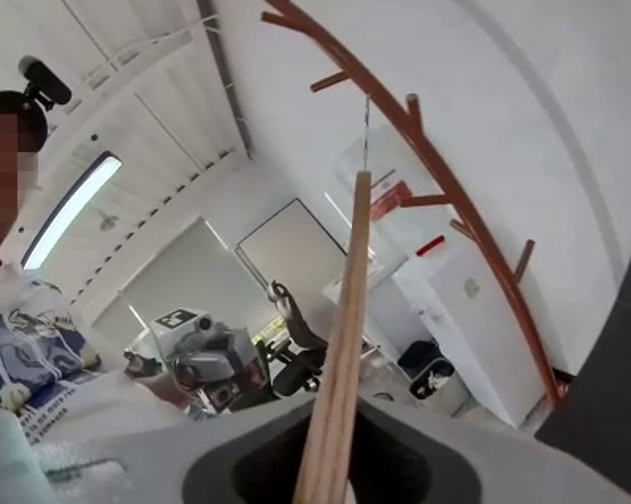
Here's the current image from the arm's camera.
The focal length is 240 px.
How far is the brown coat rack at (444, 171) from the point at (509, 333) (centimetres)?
69.5 cm.

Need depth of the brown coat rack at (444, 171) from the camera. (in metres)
0.357 m.

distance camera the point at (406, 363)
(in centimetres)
127.4 cm.

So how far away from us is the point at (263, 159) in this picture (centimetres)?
304.9 cm.

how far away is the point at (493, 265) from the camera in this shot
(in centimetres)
36.3 cm.

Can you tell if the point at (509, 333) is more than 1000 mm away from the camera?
No.

